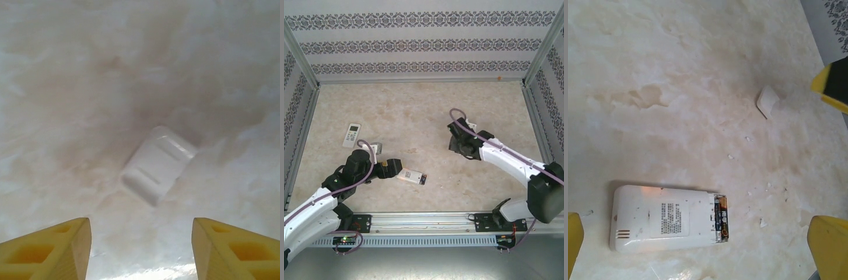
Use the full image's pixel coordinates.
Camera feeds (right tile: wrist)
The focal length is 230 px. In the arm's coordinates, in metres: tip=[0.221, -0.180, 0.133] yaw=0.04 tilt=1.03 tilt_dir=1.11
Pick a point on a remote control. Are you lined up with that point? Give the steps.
Remote control: pixel (663, 218)
Going straight down, the gripper lands at: (600, 231)
Offset right in the image ≈ 0.045 m
Offset up in the image ≈ 0.011 m
Image right, in the arm's axes = (cos(yaw), sin(yaw)) = (cos(0.04), sin(0.04)) = (0.999, 0.040)
Image up, in the arm's axes = (-sin(yaw), cos(yaw)) = (-0.040, 0.999)
Move = offset right × image right + offset up × image up = 0.045 × (0.999, 0.040) + 0.011 × (-0.040, 0.999) = (0.045, 0.013) m
New position = tip + move = (0.221, -0.180) + (0.045, 0.013) = (0.266, -0.167) m
Length of the move = √(0.045² + 0.013²) = 0.047 m
Lined up (within 0.02 m)? 0.047 ≥ 0.02, so no
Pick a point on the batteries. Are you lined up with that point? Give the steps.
Batteries: pixel (721, 217)
Going straight down, the gripper lands at: (600, 231)
Offset right in the image ≈ 0.120 m
Offset up in the image ≈ 0.016 m
Image right, in the arm's axes = (cos(yaw), sin(yaw)) = (cos(0.04), sin(0.04)) = (0.999, 0.040)
Image up, in the arm's axes = (-sin(yaw), cos(yaw)) = (-0.040, 0.999)
Move = offset right × image right + offset up × image up = 0.120 × (0.999, 0.040) + 0.016 × (-0.040, 0.999) = (0.119, 0.021) m
New position = tip + move = (0.221, -0.180) + (0.119, 0.021) = (0.340, -0.159) m
Length of the move = √(0.119² + 0.021²) = 0.121 m
Lined up (within 0.02 m)? 0.121 ≥ 0.02, so no
